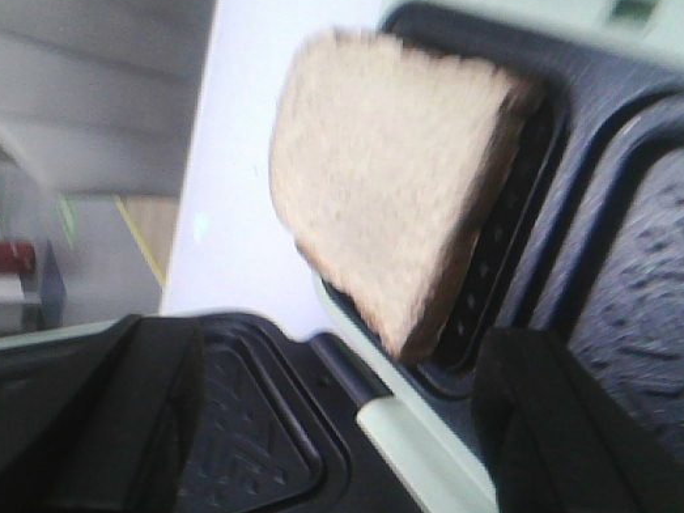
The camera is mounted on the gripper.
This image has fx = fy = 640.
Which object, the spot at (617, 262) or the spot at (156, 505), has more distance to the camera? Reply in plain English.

It's the spot at (617, 262).

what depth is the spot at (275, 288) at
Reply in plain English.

Maybe 47.9 centimeters.

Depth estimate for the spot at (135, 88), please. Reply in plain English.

The spot at (135, 88) sits about 123.5 centimeters away.

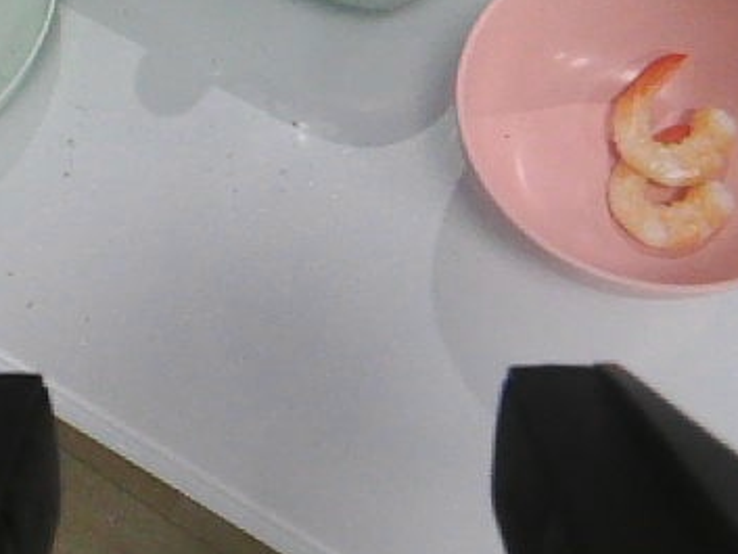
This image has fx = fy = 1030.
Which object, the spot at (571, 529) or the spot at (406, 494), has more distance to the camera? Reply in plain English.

It's the spot at (406, 494).

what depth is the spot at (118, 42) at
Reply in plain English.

Maybe 42.3 centimeters.

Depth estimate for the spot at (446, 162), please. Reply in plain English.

The spot at (446, 162) sits about 41.7 centimeters away.

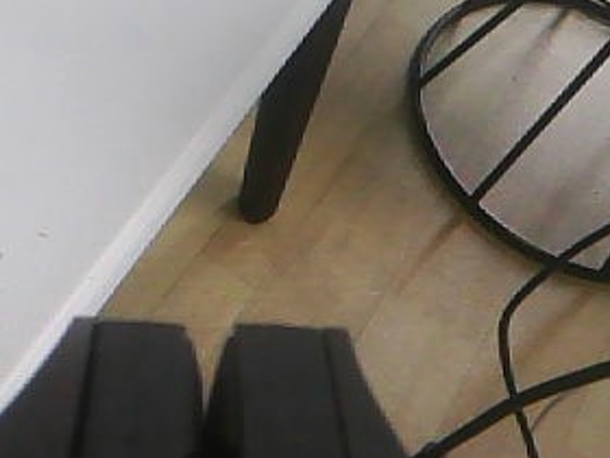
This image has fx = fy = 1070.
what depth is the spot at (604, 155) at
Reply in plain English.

Maybe 149.5 centimeters.

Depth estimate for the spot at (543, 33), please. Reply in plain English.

The spot at (543, 33) sits about 158.4 centimeters away.

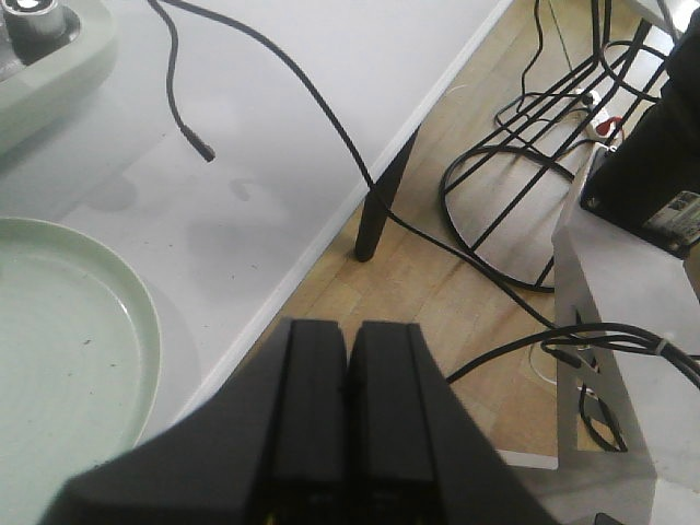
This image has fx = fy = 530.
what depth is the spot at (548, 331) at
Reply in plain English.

Maybe 41.8 centimeters.

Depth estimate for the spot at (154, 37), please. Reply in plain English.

The spot at (154, 37) sits about 44.7 centimeters away.

